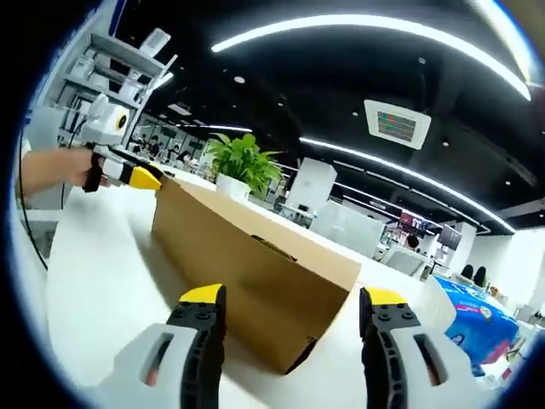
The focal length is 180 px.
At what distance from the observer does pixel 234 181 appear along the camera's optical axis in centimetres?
74.3

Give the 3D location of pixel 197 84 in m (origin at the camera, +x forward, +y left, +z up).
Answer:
(3.040, 2.055, 2.847)

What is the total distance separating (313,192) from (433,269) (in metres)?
3.637

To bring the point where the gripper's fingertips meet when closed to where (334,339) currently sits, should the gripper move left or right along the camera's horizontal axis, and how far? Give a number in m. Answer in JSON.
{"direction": "right", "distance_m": 0.048}

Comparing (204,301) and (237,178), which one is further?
(237,178)

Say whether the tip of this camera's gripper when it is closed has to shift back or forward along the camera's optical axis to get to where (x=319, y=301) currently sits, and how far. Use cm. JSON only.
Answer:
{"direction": "back", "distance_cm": 2.3}

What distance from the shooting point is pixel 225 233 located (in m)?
0.147

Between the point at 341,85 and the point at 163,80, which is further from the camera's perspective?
the point at 163,80

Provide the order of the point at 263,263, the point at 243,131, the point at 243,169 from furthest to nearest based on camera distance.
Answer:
1. the point at 243,131
2. the point at 243,169
3. the point at 263,263

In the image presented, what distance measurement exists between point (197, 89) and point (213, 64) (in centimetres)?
132.3

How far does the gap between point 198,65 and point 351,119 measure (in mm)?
3124

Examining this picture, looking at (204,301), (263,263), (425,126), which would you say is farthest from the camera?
(425,126)

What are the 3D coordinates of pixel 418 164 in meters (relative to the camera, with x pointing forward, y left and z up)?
(2.858, -2.686, 0.875)

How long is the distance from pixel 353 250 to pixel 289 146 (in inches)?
173.48

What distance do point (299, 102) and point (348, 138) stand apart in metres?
1.274

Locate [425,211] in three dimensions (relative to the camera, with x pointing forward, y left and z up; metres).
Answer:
(4.485, -4.434, -0.127)

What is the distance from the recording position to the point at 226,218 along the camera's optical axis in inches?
6.04

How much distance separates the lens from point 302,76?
2.158 m

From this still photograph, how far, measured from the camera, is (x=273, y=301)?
0.121 m

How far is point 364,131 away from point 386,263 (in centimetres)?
272.3

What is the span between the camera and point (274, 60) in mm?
1989

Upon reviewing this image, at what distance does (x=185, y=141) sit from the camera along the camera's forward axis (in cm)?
462.5

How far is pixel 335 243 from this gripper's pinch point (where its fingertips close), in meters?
1.030

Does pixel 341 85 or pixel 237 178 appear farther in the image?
pixel 341 85

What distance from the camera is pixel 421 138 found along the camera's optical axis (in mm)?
1964

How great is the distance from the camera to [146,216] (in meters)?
0.277

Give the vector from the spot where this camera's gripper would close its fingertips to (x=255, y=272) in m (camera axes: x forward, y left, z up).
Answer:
(0.001, 0.035, 0.006)
